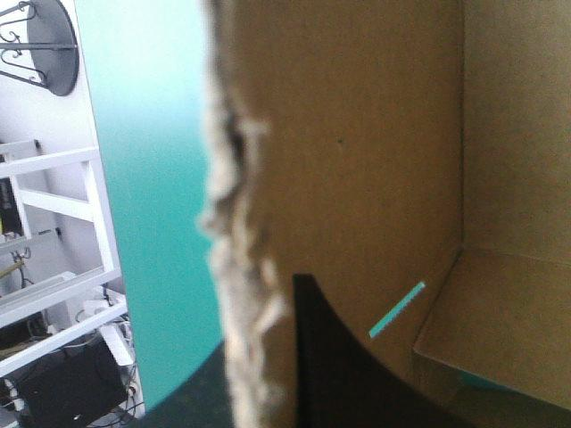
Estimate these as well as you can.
does the surface at (411, 409) sit further than 4 centimeters away from the lens
[1] Yes [2] No
1

which of the surface at (51, 78) and the surface at (139, 333) does the camera see from farther away
[1] the surface at (51, 78) [2] the surface at (139, 333)
1

whats closer to the camera the surface at (176, 71) or the surface at (47, 176)
[1] the surface at (176, 71) [2] the surface at (47, 176)
1

How distant is the surface at (411, 409) from the surface at (47, 176)?
[1] 196.2 centimeters [2] 283.7 centimeters
2

